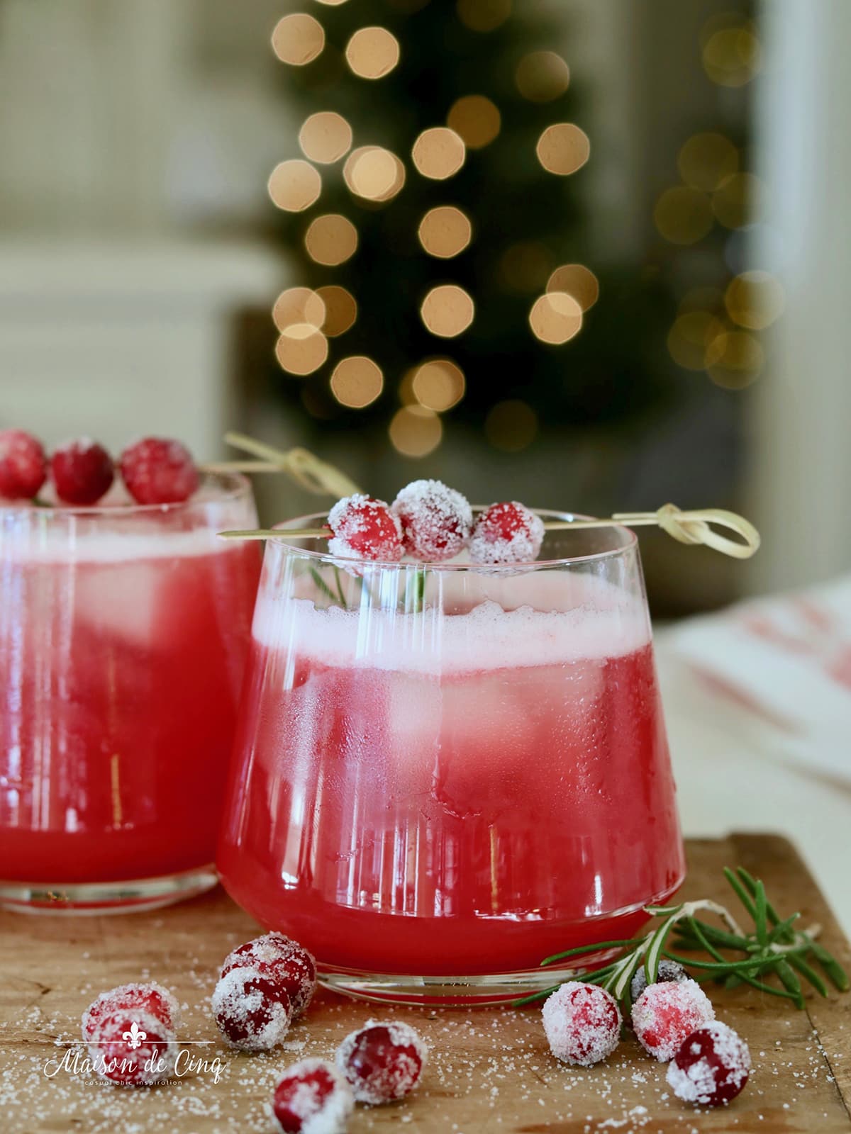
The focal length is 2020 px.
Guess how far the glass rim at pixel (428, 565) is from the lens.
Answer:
It's roughly 40.3 centimeters from the lens.
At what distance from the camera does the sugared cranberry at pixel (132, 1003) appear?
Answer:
Roughly 40.1 centimeters from the viewpoint.
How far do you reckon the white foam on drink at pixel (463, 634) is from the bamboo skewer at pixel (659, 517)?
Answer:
Just about 5.4 centimeters.
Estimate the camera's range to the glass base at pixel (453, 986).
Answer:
42.4 centimeters or so.
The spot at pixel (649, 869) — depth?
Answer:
The camera is 42.9 centimeters from the spot at pixel (649, 869).
